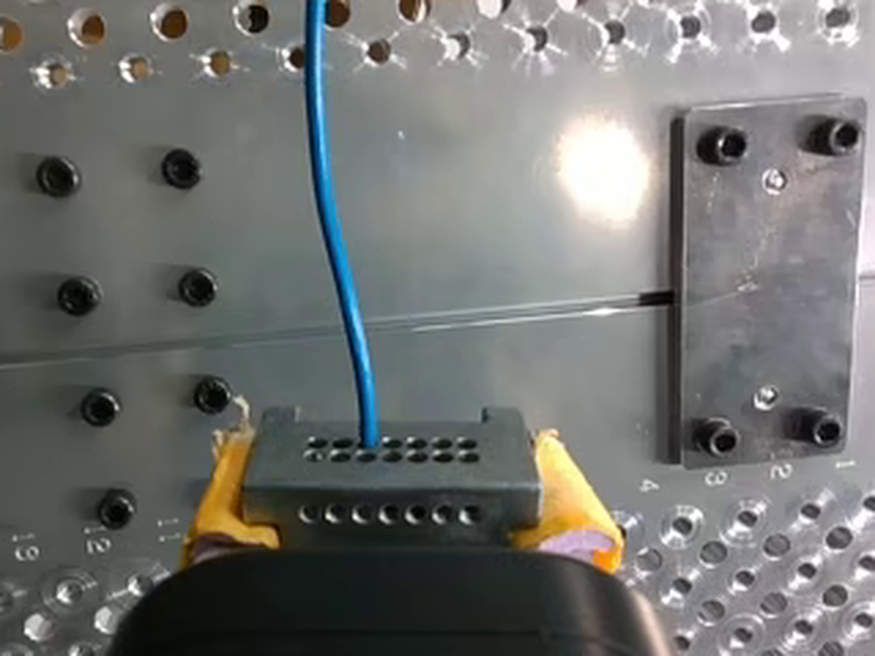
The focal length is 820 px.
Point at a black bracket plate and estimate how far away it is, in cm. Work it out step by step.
Position in the image: (769, 280)
Edges: (759, 459), (769, 101)
Apparent size = sqrt((769 - 759)^2 + (459 - 101)^2) = 358 px
Actual size: about 9.9 cm
Distance = focal length * actual size / apparent size = 820 * 9.9 / 358 = 22.7 cm
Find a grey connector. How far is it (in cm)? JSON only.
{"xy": [389, 463], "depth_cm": 11.3}
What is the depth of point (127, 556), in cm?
23.6
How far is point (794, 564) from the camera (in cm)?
25.5
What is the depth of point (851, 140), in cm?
21.5
